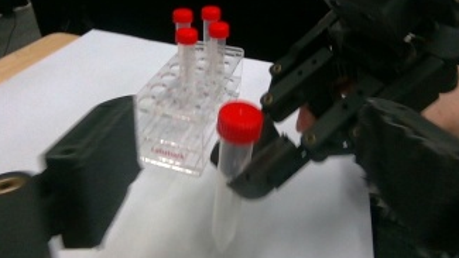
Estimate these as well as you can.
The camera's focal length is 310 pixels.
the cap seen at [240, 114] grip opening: 2.0cm.
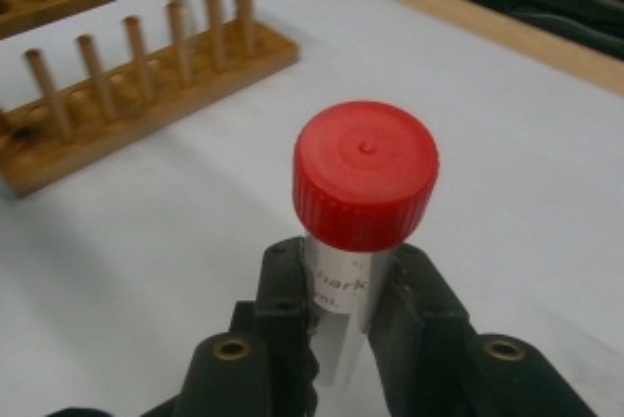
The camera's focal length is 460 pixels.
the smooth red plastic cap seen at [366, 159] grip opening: 1.9cm.
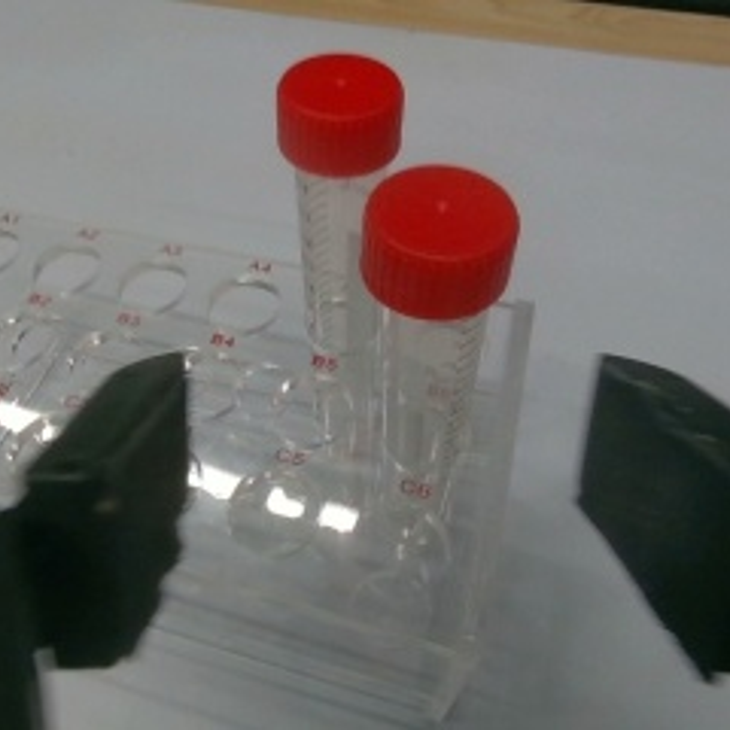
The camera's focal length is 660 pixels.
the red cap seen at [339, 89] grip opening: 1.9cm.
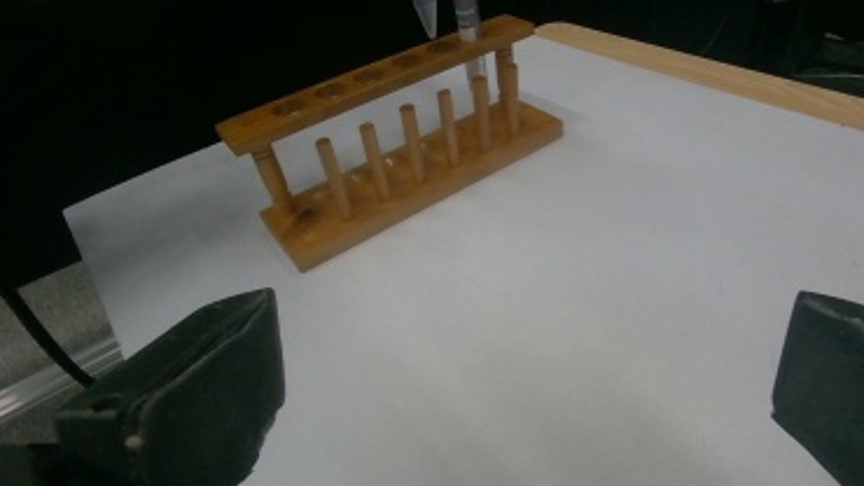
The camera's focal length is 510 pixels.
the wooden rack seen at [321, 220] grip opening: 10.3cm.
